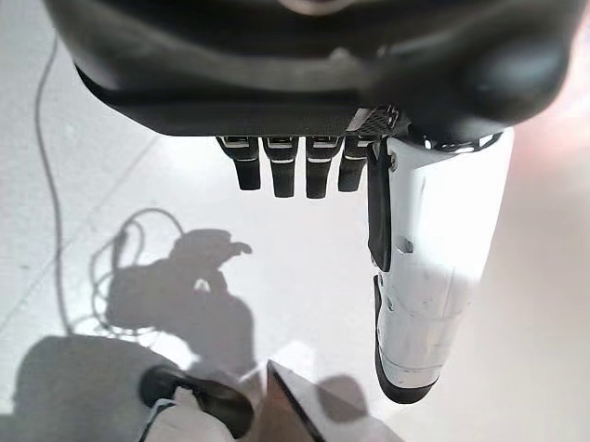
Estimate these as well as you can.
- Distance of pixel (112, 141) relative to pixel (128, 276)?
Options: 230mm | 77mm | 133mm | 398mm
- 230mm
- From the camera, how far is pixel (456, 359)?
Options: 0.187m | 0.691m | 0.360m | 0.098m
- 0.691m
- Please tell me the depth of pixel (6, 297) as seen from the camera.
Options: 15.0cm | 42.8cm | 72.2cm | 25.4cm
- 42.8cm
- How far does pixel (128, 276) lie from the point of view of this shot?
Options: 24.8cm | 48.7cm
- 48.7cm
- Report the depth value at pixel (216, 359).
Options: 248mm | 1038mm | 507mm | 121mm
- 507mm
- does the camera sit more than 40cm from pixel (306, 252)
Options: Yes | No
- Yes
